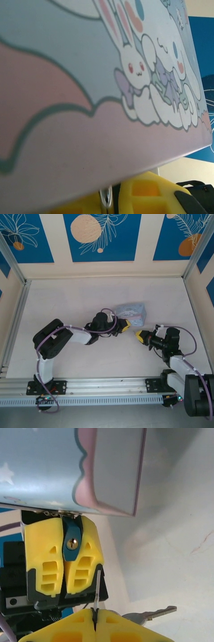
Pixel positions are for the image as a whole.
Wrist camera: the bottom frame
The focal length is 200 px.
Actual length of the small dark blue padlock at (73, 535), please. Report lengths in millimetres. Reply in plain English. Around 29 mm long.
Tell me the width of the small dark blue padlock at (73, 535) in the real world. Report lengths in millimetres. Reply in plain English. 11 mm
